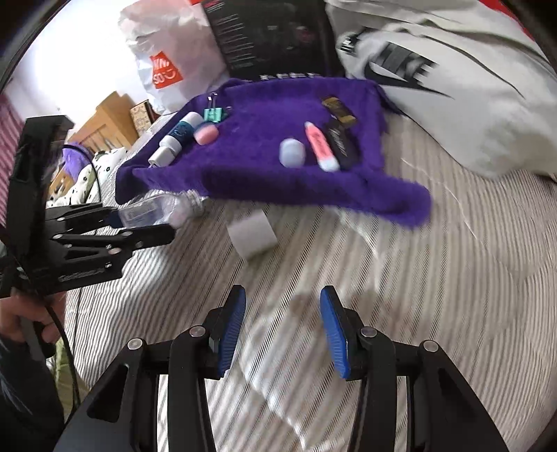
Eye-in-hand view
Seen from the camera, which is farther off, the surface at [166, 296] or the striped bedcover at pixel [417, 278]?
The surface at [166, 296] is further away.
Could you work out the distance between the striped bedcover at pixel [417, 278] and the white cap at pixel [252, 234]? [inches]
Roughly 5.0 inches in a straight line.
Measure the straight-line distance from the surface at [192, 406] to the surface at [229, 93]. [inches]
Around 16.0 inches.
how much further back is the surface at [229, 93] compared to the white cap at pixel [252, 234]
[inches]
My estimate is 6.0 inches.
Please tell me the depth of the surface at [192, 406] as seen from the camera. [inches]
Around 1.6 inches.
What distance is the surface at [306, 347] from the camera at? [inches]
About 5.2 inches from the camera.
